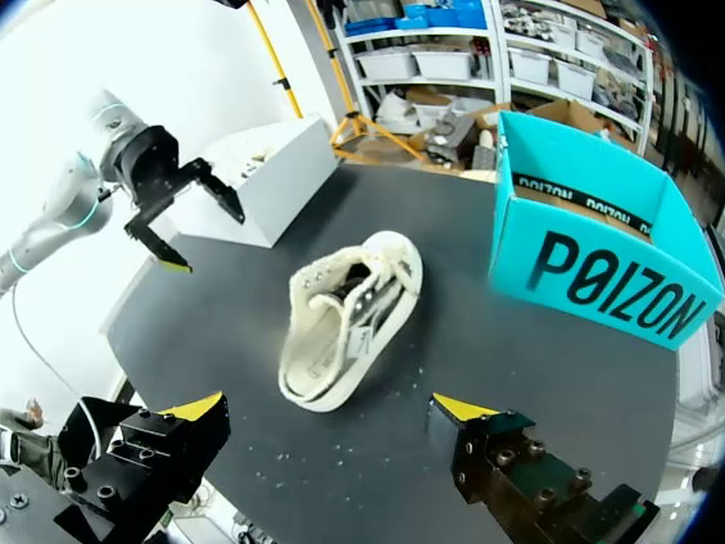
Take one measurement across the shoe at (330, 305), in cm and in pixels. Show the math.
Actual span ≈ 13.5 cm
Edge pixels: (292, 277), (384, 346)
Apparent span = √((384 − 292)² + (346 − 277)²) = 115 px
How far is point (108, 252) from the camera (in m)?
1.075
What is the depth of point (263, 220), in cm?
46.6
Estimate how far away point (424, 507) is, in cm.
21.2
